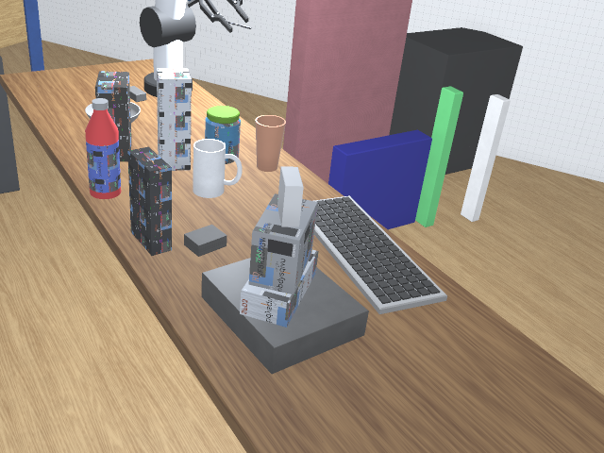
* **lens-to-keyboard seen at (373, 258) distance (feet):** 4.0
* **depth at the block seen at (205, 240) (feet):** 4.0
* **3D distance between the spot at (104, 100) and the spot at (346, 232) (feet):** 1.7
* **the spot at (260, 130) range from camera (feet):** 4.8
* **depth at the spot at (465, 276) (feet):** 9.4
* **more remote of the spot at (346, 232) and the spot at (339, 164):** spot at (339, 164)
